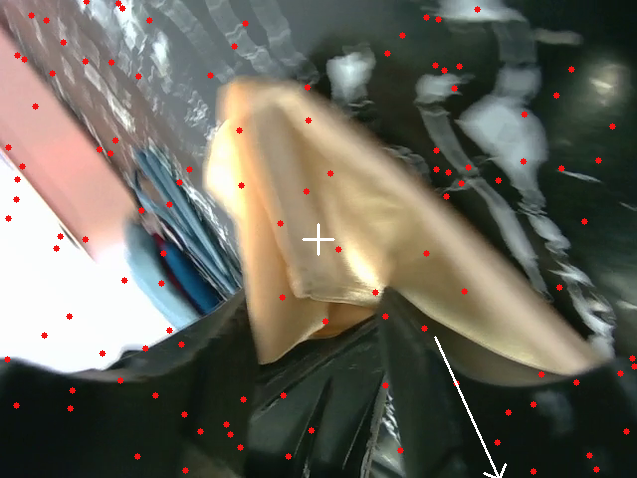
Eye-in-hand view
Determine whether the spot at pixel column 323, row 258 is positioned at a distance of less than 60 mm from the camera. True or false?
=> False
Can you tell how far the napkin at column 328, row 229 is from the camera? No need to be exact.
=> 127 mm from the camera.
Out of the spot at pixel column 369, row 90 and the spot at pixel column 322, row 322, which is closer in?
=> The spot at pixel column 369, row 90 sits closer.
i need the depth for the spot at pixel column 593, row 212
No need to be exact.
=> 87 mm.
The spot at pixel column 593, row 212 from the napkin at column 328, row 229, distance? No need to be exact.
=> Roughly 72 mm in a straight line.
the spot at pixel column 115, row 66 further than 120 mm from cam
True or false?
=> True
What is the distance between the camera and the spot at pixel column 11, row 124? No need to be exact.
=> Looks like 422 mm.
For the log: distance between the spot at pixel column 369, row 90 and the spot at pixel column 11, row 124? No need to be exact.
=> I get 478 mm.
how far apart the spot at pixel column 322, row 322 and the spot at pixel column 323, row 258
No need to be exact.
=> Somewhere around 26 mm.
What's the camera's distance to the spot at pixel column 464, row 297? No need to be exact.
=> Depth: 111 mm.
